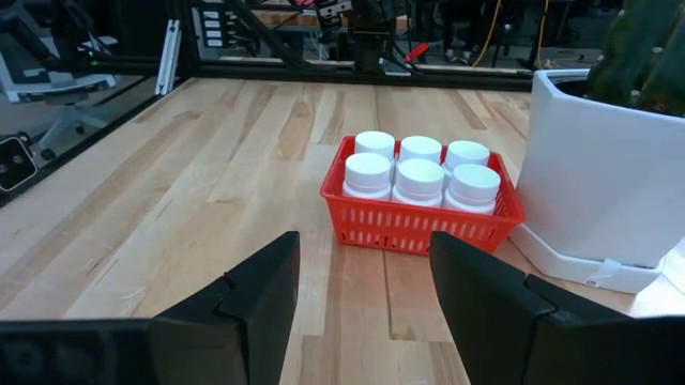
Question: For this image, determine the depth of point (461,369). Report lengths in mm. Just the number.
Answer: 212

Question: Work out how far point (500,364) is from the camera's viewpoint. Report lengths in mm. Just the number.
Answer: 72

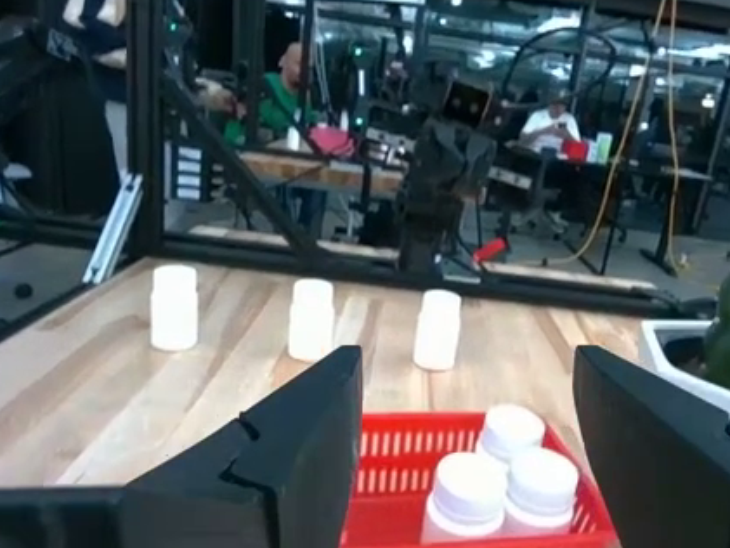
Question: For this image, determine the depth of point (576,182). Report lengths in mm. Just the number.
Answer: 3682

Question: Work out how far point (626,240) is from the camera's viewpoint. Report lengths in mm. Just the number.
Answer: 4177

